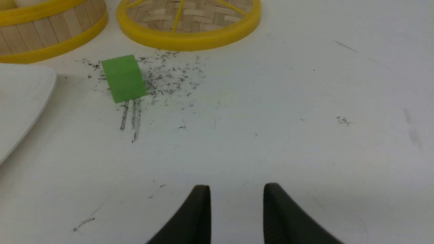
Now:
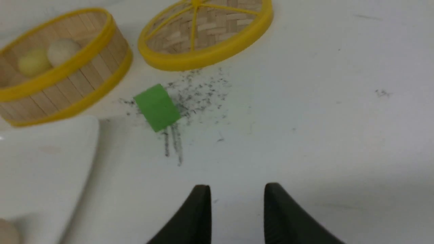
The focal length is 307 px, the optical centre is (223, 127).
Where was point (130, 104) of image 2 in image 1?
[94, 67]
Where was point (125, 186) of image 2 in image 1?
[70, 151]
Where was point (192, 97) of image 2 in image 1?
[163, 77]
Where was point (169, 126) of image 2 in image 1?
[131, 100]
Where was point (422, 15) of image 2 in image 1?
[393, 60]
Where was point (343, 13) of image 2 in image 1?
[325, 38]
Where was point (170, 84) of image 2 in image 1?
[142, 58]
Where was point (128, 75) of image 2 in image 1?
[99, 37]
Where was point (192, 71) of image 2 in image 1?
[168, 52]
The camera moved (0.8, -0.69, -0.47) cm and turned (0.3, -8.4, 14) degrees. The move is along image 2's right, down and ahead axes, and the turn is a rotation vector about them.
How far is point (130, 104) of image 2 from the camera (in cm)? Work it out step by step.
Match in image 1: (94, 67)
Lens distortion: small
Without the rotation = (94, 67) rotated by (-0.3, 8.4, -14) degrees = (134, 98)
Shift in y = 98 - 104 = -6 px, too small to triangulate
Estimated depth ≈ 41.6 cm
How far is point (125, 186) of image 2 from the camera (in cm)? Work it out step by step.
Match in image 1: (70, 151)
Lens distortion: small
Without the rotation = (70, 151) rotated by (-0.3, 8.4, -14) degrees = (132, 180)
Shift in x = 132 - 125 = 7 px, too small to triangulate
Estimated depth ≈ 30.9 cm
